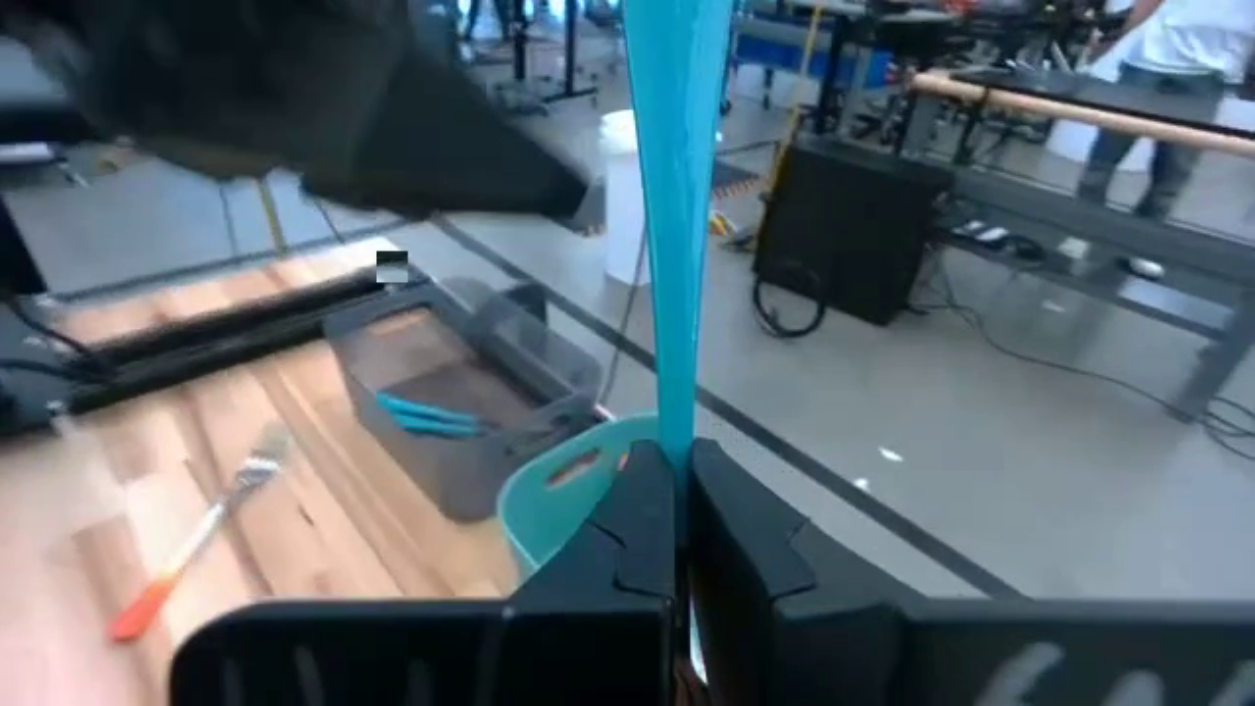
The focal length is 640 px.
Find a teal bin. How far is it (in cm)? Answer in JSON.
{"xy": [555, 489], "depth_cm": 40.7}
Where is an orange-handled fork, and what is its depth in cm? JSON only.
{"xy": [263, 461], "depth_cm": 47.6}
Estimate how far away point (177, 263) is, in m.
2.401
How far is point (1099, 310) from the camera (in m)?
2.693
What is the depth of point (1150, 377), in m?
2.288
